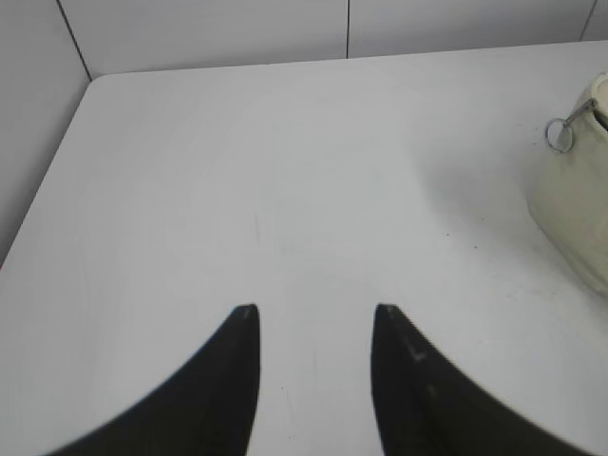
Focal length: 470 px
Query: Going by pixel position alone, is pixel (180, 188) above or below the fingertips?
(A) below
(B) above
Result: B
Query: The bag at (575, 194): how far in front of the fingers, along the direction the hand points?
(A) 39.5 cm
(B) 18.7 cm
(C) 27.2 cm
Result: C
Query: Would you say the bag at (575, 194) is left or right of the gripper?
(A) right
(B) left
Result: A
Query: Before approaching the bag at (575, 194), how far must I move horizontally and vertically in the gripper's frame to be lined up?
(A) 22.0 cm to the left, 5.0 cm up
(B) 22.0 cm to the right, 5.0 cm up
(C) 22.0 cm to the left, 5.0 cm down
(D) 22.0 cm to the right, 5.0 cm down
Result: D
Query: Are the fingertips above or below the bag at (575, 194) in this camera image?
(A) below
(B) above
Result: A
